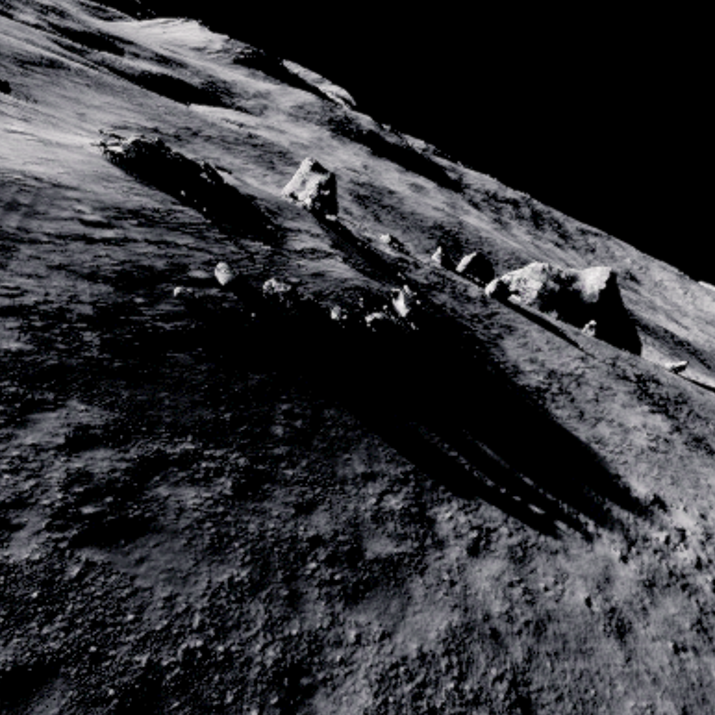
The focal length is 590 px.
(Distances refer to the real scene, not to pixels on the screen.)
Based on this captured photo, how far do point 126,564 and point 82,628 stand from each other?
1.15m

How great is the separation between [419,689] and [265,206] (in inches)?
818

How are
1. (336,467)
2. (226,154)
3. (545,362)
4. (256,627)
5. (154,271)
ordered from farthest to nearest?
1. (226,154)
2. (545,362)
3. (154,271)
4. (336,467)
5. (256,627)

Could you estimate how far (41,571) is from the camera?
6.96 m

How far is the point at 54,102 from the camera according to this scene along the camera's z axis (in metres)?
57.4

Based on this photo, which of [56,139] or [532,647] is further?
[56,139]

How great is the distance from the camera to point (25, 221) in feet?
47.4

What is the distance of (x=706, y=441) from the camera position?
106 ft

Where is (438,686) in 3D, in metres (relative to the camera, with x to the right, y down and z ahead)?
(1.21, 4.92, 9.12)

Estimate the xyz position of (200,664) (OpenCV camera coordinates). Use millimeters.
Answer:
(-1875, 3653, 7209)

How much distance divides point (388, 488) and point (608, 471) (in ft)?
37.8

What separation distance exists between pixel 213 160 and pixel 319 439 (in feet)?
193

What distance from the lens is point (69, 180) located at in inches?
685

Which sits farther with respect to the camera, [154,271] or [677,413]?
[677,413]

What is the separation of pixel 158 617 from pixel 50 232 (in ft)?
36.0

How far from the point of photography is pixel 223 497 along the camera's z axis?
10135 mm

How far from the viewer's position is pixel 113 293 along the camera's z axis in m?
13.9

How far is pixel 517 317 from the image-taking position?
1468 inches

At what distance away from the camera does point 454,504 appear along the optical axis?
14398 mm

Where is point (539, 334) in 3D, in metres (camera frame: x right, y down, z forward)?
(11.05, -1.46, 36.09)

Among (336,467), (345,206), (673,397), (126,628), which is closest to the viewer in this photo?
(126,628)

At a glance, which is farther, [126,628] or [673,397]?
[673,397]

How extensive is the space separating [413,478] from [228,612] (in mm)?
6982
